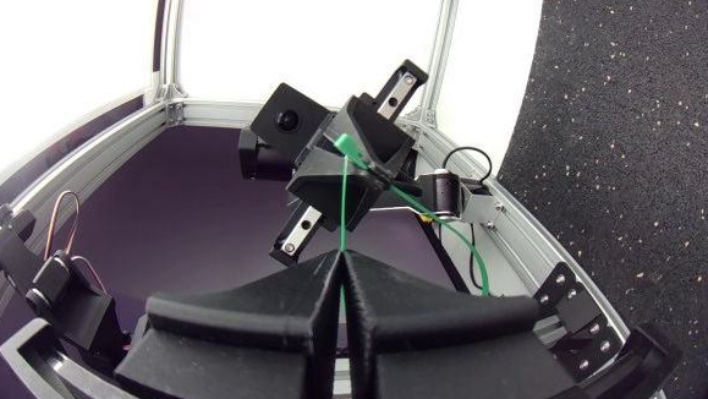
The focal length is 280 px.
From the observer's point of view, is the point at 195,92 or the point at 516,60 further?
the point at 195,92

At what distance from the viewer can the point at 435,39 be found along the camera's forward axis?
25.89 inches

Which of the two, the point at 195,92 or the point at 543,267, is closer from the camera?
the point at 543,267

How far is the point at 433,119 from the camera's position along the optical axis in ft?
2.470

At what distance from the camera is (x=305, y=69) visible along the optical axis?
2.232 feet

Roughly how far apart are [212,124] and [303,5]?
0.407m

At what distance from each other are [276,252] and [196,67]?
2.300 feet

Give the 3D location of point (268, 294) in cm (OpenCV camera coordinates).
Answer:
(-1.8, 2.0, 5.4)

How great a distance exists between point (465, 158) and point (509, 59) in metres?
0.233

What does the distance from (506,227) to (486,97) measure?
28.4 cm

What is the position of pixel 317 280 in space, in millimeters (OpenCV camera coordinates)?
(-9, 21, 70)

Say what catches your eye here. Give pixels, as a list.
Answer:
- tie (342,208)

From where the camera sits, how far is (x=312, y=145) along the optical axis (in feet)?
0.622

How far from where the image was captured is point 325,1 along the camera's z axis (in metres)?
0.588

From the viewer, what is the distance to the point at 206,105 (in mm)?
642

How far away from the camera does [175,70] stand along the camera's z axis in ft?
1.946

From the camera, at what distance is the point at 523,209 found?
0.397m
